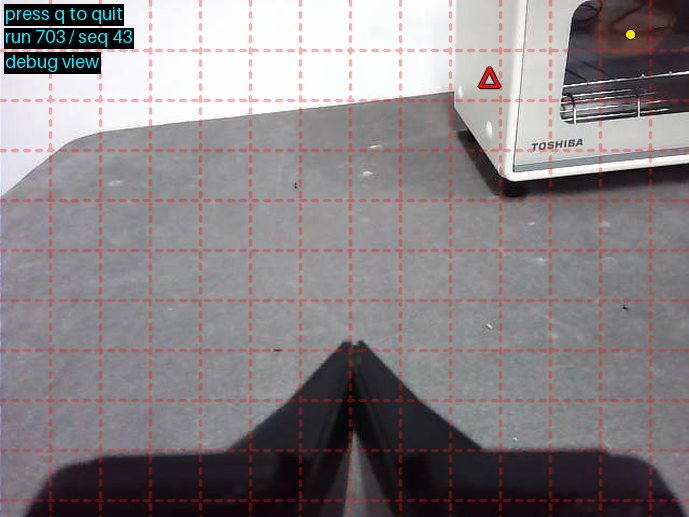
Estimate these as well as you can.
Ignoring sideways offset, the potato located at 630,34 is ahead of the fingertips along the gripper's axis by 27.7 cm.
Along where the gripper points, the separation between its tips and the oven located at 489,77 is 34.4 cm.
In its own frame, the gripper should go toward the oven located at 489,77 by 11.6 cm to the right and 7.0 cm up.
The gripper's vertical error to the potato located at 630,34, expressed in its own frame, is 9.8 cm up.
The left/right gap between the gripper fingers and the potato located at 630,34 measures 19.6 cm to the right.
